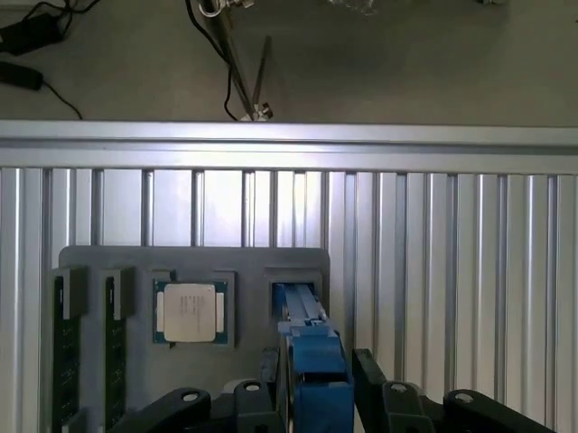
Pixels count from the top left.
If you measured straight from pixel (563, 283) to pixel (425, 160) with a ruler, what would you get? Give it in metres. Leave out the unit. 0.147
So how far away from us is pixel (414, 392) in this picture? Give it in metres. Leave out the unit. 0.104
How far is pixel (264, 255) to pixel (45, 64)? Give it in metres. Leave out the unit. 1.248
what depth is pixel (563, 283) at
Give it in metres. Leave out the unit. 0.279
